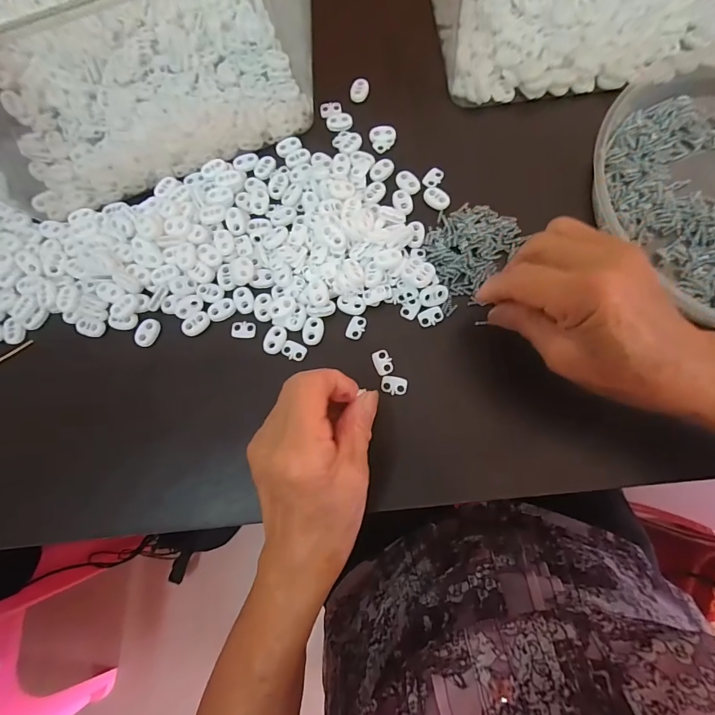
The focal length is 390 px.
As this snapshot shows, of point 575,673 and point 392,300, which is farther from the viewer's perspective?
point 392,300

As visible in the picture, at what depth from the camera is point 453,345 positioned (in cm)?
33.4

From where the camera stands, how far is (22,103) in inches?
13.97

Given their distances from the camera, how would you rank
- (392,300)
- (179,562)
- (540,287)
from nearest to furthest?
(540,287), (392,300), (179,562)

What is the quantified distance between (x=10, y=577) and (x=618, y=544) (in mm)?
926

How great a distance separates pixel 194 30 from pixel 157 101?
0.287ft

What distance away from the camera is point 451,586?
29.7 cm

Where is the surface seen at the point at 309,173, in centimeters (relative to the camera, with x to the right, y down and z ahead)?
(-4.1, -15.8, 33.0)

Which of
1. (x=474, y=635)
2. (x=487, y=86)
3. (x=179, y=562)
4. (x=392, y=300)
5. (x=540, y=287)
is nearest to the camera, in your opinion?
(x=540, y=287)

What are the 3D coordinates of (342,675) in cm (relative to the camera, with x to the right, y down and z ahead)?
(-1.3, 27.4, 33.2)

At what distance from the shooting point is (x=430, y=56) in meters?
0.355

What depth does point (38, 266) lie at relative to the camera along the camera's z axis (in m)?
0.312

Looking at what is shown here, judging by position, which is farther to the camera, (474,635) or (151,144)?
(151,144)

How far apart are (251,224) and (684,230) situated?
1.123 ft

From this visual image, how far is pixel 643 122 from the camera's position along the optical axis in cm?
31.8

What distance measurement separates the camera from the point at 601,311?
0.183 metres

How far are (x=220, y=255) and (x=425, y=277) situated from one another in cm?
16.4

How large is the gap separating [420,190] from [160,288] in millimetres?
227

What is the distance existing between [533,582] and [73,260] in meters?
0.432

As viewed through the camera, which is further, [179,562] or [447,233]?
[179,562]

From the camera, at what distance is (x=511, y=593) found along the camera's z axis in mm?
279

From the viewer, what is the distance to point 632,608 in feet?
0.906

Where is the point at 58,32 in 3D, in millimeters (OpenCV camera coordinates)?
(-267, -290, 345)
